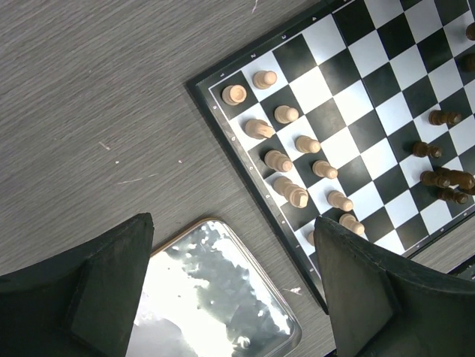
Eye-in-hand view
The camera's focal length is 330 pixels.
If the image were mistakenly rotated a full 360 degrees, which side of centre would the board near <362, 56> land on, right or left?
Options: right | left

right

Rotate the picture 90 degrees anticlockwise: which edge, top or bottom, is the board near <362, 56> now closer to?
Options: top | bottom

top

